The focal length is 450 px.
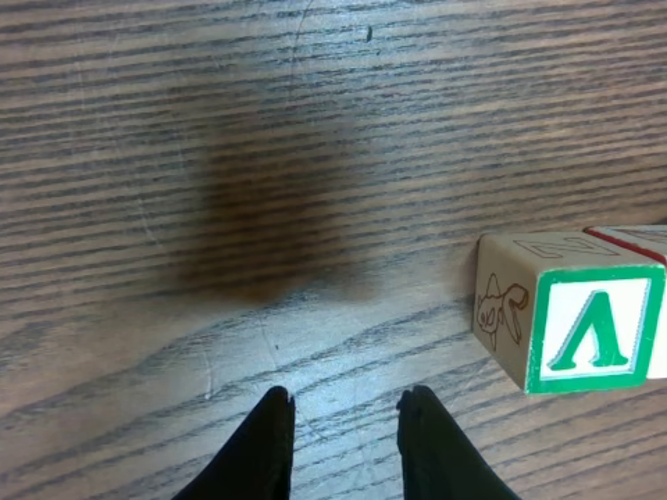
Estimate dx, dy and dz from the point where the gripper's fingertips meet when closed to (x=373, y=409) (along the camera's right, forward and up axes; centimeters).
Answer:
(1.1, 3.6, -1.3)

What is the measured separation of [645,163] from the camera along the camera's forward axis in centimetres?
11.9

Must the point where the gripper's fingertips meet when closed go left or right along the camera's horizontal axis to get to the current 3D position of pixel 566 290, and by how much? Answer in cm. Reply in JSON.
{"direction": "right", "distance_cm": 4.8}

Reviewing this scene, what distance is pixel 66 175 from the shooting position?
0.106 metres

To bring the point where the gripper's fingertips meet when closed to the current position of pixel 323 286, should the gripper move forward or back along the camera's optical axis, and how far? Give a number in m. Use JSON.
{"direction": "forward", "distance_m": 0.025}

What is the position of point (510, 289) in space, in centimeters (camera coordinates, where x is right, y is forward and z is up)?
(4.1, 10.3, -0.9)

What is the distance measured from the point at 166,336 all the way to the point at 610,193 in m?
0.125

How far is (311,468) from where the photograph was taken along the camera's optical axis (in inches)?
5.32

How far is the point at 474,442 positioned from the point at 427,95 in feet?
0.340

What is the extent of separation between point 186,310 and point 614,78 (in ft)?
0.409

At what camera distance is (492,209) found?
0.119m

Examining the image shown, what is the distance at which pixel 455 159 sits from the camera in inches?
4.49

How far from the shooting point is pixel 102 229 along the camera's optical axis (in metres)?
0.111

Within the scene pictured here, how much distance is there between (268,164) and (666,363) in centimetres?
10.3

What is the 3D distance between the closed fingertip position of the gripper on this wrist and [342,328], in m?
0.031

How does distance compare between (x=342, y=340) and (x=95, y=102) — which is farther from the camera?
(x=342, y=340)

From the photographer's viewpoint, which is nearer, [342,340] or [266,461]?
[266,461]

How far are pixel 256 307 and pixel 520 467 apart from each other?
10.0 centimetres

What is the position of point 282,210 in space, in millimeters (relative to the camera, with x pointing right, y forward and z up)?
(-13, 113, 10)

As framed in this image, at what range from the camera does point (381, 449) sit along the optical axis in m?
0.136

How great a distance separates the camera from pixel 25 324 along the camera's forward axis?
115 mm

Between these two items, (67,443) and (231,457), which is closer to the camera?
(231,457)

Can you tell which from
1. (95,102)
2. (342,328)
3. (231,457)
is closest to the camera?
(231,457)

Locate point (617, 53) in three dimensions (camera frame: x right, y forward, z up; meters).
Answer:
(0.071, 0.111, 0.049)

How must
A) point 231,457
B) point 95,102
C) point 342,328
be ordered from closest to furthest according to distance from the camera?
point 231,457 → point 95,102 → point 342,328

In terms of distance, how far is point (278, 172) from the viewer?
4.36 inches

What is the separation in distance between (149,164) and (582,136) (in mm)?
109
